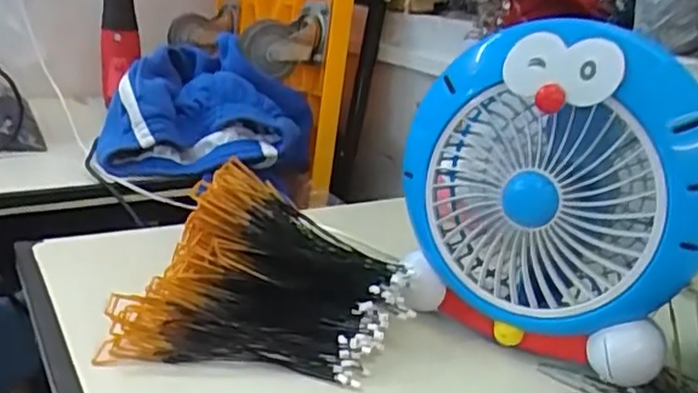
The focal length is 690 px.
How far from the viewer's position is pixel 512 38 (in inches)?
21.52

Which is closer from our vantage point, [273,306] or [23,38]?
[273,306]

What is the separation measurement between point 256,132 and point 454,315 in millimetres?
509

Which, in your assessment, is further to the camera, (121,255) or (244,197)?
(121,255)

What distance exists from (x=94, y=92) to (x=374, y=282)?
3.358ft

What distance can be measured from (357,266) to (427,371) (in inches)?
4.02

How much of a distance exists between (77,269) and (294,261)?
0.953 feet

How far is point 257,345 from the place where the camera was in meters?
0.53

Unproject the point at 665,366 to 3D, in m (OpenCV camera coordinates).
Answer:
(0.243, 0.131, 0.527)

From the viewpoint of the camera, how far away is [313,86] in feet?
3.61

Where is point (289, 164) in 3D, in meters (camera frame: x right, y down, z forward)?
(-0.091, -0.049, 1.047)

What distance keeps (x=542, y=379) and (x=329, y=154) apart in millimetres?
636

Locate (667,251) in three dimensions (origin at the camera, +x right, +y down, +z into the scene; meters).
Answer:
(0.228, 0.040, 0.496)

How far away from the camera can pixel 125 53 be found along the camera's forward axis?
1.30 m

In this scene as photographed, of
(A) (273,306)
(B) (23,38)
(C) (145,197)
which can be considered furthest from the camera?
(B) (23,38)

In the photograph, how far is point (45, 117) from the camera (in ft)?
3.75

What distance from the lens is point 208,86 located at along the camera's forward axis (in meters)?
0.99

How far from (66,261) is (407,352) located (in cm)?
38.8

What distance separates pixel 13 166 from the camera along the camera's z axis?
3.187 feet

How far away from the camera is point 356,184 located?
1147 millimetres

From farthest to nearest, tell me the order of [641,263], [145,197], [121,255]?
[145,197], [121,255], [641,263]

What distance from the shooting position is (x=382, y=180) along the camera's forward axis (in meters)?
1.14

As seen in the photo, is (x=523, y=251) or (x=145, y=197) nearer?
(x=523, y=251)
